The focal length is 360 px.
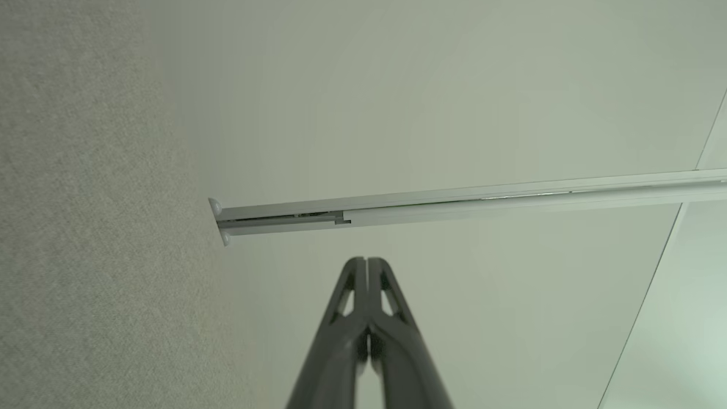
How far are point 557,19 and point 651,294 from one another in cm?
72.7

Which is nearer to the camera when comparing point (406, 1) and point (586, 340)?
point (406, 1)

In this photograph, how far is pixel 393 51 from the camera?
0.654m

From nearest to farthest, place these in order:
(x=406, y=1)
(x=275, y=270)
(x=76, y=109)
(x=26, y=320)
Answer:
1. (x=26, y=320)
2. (x=76, y=109)
3. (x=406, y=1)
4. (x=275, y=270)

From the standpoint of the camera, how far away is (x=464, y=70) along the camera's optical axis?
67.2 cm

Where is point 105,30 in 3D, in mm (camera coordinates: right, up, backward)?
(-176, 119, -255)

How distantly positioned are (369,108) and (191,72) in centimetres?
31.2

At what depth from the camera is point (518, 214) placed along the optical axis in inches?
30.69

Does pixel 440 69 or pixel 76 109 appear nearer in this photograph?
pixel 76 109

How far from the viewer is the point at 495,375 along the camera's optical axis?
3.301 ft

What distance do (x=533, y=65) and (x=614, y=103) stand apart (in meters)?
0.192

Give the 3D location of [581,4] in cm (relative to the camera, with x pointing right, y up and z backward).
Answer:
(37.1, 34.1, -62.7)

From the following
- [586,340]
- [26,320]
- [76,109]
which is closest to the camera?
[26,320]

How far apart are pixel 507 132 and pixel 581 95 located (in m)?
0.152

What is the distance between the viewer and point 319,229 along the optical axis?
0.793 metres

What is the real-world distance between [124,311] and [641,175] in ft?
3.038

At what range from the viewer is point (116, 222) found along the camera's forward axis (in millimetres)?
230

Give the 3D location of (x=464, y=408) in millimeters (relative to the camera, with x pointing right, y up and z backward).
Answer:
(318, -646, -1064)

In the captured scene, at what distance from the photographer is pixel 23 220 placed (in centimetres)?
16.4

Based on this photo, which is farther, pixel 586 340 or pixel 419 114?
pixel 586 340

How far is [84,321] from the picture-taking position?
18.7 cm

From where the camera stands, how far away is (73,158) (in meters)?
0.203

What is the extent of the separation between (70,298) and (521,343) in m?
1.030
